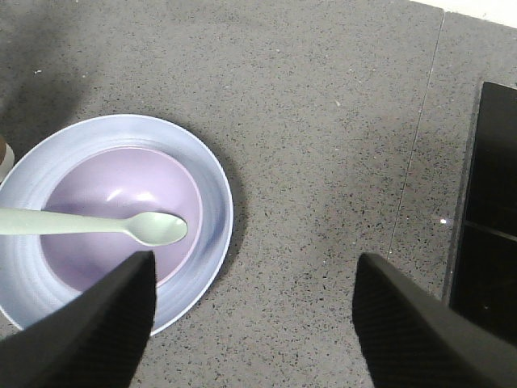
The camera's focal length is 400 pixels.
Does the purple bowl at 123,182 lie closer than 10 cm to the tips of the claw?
No

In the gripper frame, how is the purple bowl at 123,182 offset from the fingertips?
Left 12.7 cm; down 6.7 cm; forward 25.8 cm

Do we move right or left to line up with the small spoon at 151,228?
Left

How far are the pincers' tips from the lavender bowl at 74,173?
Around 28.9 cm

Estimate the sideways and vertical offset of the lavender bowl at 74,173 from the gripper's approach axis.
Left 16.0 cm; down 5.0 cm

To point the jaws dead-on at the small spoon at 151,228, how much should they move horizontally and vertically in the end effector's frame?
Left 9.5 cm; down 10.0 cm

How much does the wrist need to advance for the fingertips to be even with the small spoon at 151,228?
Around 22.5 cm

